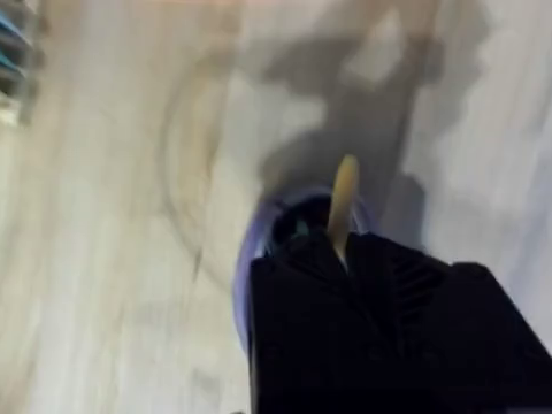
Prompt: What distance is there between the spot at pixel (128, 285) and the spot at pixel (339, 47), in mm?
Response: Around 261 mm.

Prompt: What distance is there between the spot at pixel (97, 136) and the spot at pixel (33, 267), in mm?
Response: Around 137 mm.

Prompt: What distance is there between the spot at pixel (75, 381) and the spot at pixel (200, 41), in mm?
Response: Around 324 mm.

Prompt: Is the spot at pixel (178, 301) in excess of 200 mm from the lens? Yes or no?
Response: Yes.

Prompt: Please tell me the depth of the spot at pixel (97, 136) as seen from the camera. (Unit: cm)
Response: Around 34.2 cm.

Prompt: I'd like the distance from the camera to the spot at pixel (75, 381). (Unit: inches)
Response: Around 14.9 in.

